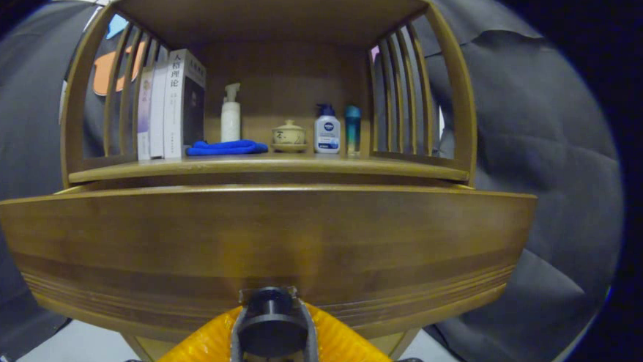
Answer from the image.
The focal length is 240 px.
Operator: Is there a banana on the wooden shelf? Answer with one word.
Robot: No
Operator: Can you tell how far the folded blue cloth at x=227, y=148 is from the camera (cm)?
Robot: Roughly 43.9 cm.
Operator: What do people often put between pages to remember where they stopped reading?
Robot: A bookmark
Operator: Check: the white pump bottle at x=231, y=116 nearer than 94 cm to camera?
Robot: yes
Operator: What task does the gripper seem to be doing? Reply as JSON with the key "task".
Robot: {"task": "opening or closing a wooden drawer"}
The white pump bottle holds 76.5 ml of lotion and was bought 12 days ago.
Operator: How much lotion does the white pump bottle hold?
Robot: 76.5 ml
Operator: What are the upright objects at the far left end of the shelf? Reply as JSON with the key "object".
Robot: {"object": "books"}
